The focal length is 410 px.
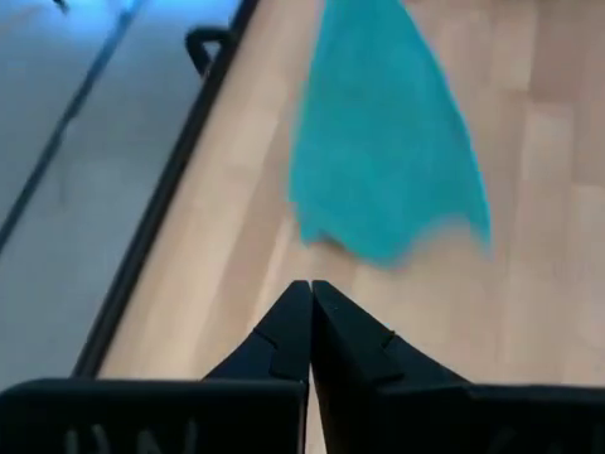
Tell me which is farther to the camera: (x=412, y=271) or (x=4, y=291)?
(x=4, y=291)

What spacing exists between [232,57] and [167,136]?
1.156 metres

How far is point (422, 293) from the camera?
40.7cm

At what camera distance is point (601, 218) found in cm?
41.1

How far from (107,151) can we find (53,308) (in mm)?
671

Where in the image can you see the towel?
[382,139]

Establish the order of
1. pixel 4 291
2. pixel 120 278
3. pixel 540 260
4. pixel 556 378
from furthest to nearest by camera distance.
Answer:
pixel 4 291
pixel 120 278
pixel 540 260
pixel 556 378

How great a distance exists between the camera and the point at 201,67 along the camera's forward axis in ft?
1.983

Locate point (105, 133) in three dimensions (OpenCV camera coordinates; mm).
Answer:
(-860, -409, 1713)

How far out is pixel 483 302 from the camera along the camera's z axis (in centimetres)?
39.5

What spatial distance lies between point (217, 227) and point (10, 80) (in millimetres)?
2210

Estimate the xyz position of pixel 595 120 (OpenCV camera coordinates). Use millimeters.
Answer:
(311, -113, 456)

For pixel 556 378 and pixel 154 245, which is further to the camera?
pixel 154 245

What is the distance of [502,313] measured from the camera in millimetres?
388

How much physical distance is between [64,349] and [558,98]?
4.867 ft

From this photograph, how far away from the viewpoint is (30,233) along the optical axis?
1543mm

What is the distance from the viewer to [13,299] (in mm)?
1429

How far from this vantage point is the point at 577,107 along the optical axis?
1.530ft
